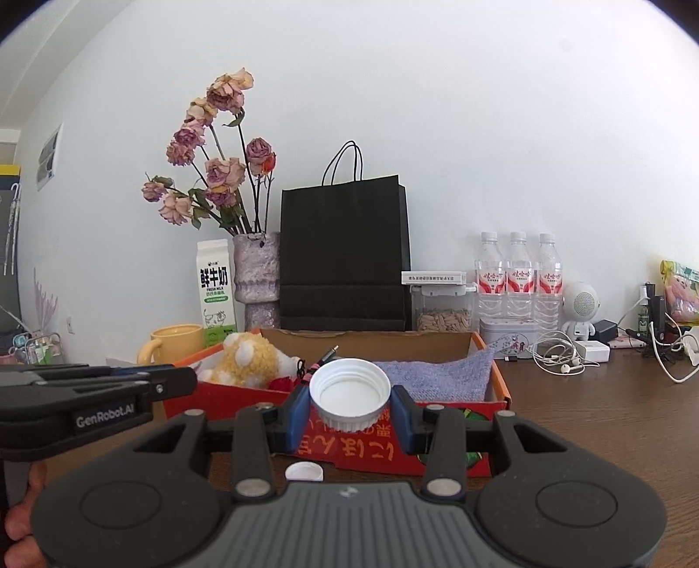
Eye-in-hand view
Point (320, 152) is at a depth of 0.698 m.
Point (396, 219) is at a depth of 0.562 m.
Point (569, 127) is at a depth of 0.514 m.
